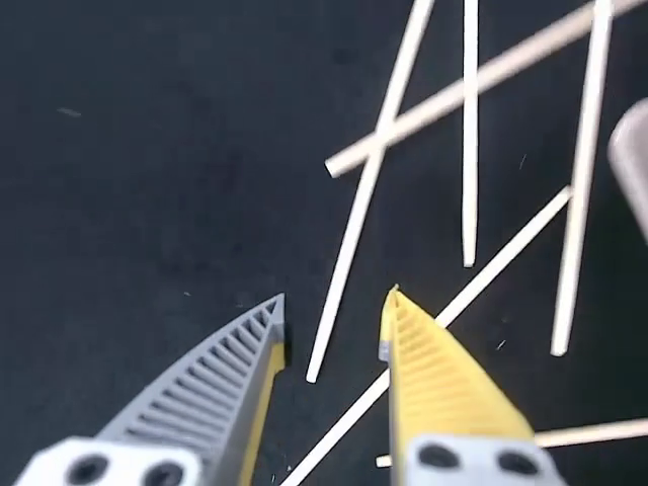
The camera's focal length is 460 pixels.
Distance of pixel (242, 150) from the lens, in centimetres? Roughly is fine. Estimated at 23 centimetres.
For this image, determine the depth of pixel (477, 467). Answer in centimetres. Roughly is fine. Its depth is about 7 centimetres.
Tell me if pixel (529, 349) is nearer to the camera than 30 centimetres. yes
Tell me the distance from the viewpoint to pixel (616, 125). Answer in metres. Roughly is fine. Estimated at 0.20 metres.
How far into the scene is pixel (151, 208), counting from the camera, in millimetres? Estimated at 235 millimetres.
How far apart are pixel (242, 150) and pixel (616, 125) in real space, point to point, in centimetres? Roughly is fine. 17 centimetres
